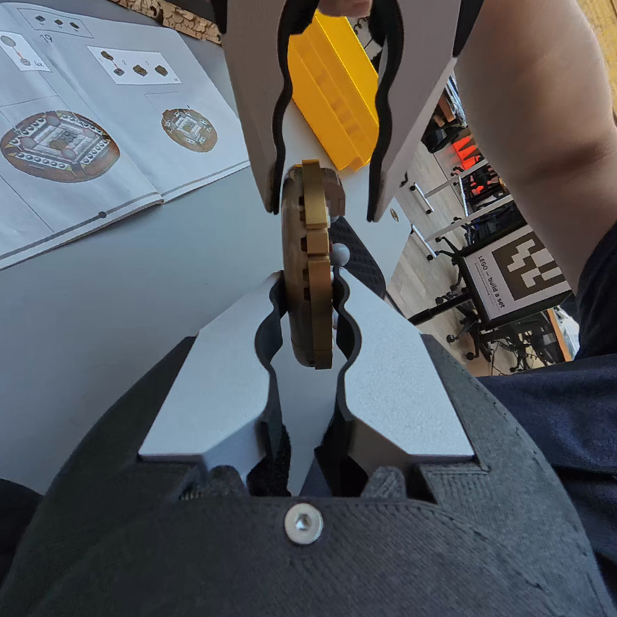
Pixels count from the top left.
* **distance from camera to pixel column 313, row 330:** 128 mm.
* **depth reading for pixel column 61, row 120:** 228 mm.
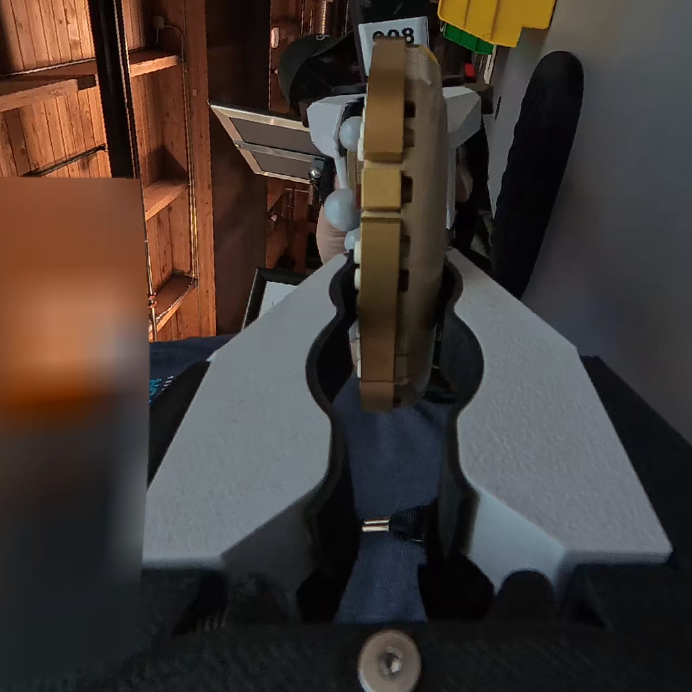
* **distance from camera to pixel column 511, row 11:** 428 mm.
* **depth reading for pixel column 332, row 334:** 104 mm.
